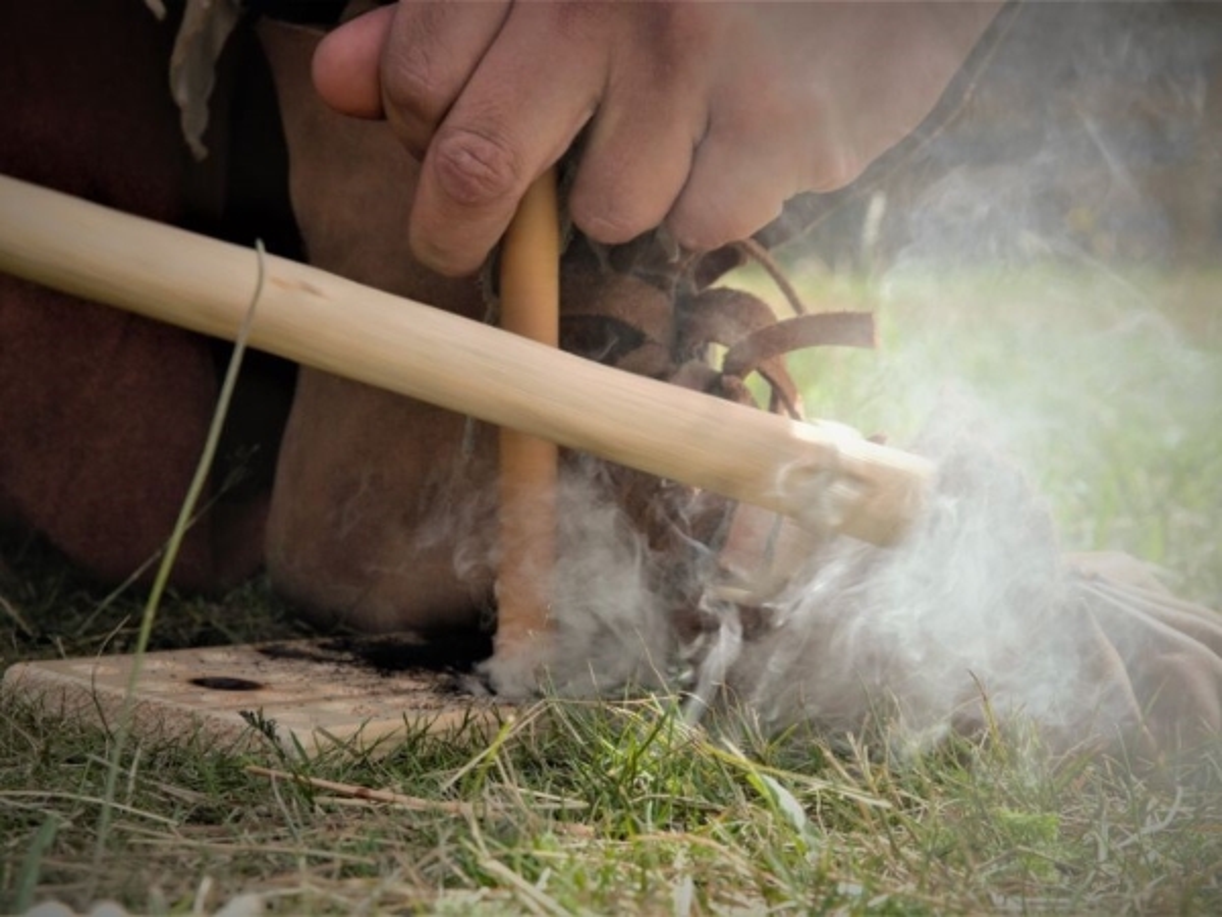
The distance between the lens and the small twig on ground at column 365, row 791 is 52 centimeters.
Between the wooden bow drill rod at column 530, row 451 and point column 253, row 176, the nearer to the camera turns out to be the wooden bow drill rod at column 530, row 451.
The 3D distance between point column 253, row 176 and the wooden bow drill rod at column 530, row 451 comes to 17 centimeters.
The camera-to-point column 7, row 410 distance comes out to 71 centimeters.
